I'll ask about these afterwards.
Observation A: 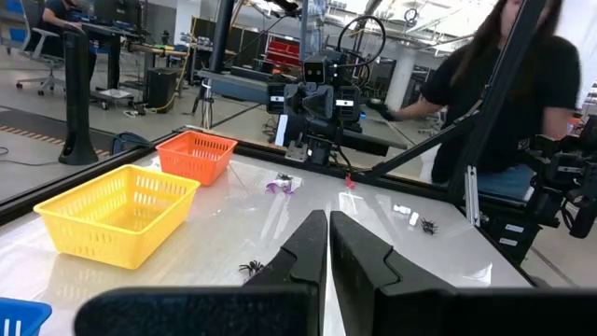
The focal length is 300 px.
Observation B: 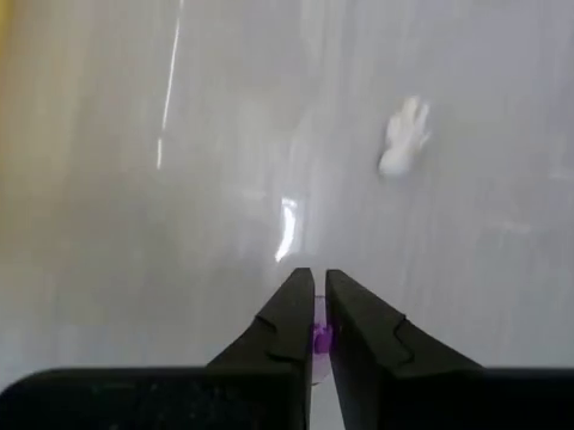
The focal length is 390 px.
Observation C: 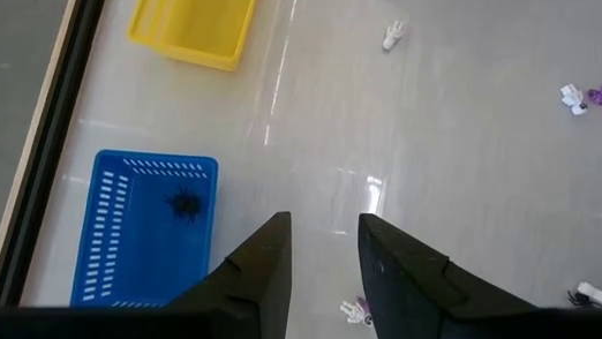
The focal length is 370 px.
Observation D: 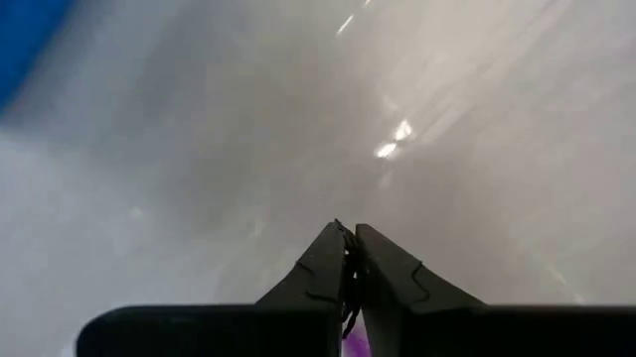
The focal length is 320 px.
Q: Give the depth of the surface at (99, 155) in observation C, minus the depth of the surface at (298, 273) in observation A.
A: 27.0 centimeters.
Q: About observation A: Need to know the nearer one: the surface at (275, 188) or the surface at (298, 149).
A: The surface at (275, 188).
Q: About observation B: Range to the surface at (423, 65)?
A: Approximately 17.8 centimeters.
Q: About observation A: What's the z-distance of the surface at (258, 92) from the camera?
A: Approximately 108.1 centimeters.
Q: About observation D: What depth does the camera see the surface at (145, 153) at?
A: Approximately 12.4 centimeters.
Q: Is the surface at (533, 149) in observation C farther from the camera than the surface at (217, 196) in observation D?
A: Yes.
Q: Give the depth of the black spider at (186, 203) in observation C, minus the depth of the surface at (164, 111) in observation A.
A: -405.7 centimeters.
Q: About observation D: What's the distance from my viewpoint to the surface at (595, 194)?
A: Approximately 13.3 centimeters.
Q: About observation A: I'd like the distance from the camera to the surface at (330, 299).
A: Approximately 34.3 centimeters.
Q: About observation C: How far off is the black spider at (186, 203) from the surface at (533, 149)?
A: Approximately 37.4 centimeters.
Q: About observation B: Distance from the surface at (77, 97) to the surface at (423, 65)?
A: Approximately 14.8 centimeters.
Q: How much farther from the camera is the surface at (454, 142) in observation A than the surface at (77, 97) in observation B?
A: 64.2 centimeters.
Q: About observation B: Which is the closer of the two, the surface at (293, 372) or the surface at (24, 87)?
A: The surface at (293, 372).
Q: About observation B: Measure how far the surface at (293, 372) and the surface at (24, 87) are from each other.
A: Approximately 15.6 centimeters.
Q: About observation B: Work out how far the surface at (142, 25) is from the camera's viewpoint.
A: Approximately 15.2 centimeters.
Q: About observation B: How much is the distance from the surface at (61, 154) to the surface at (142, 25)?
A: Approximately 6.0 centimeters.
